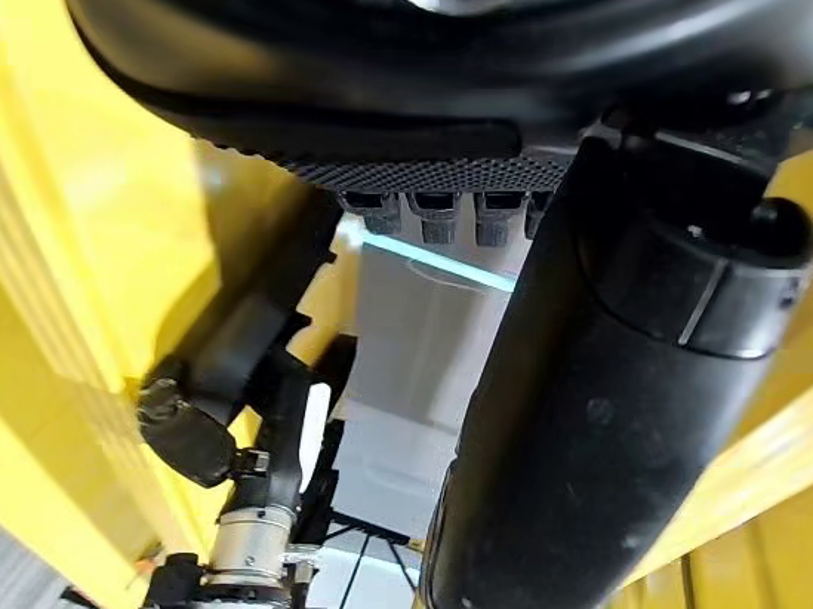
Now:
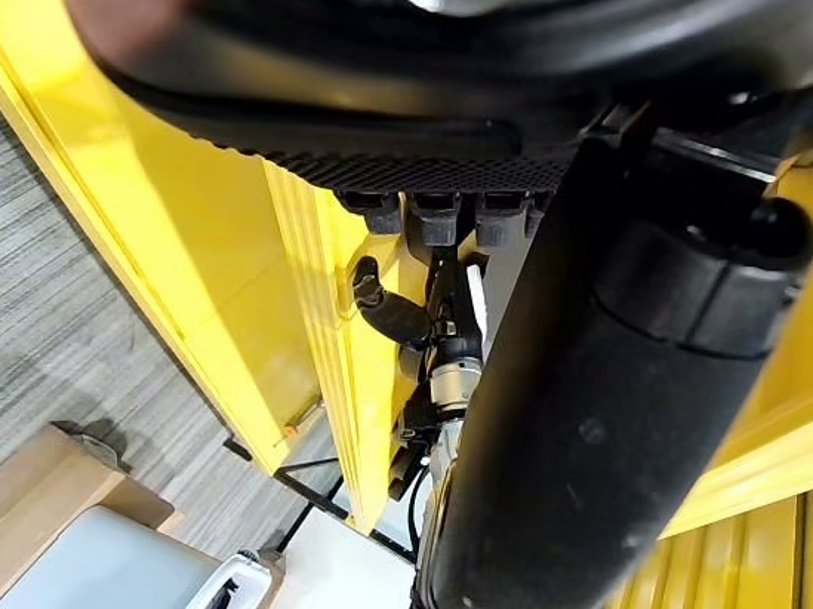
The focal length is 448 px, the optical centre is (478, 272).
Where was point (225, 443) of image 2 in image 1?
[63, 595]
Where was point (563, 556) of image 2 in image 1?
on the gripper
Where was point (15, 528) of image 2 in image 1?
out of view
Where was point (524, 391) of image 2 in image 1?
on the gripper
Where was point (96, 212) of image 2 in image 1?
out of view
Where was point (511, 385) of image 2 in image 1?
on the gripper
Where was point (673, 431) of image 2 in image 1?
on the gripper
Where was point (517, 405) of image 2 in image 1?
on the gripper
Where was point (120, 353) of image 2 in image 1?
out of view
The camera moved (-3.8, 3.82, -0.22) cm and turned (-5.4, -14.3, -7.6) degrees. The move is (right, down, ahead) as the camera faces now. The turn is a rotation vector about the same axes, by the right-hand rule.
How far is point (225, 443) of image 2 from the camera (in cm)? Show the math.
Same point in image 1: (63, 595)
Lens distortion: too large to triangulate
Estimated depth ≈ 148.5 cm
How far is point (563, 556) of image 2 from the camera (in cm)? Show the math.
Same point in image 1: it moves with the camera, so can't triangulate
Estimated depth ≈ 8.0 cm
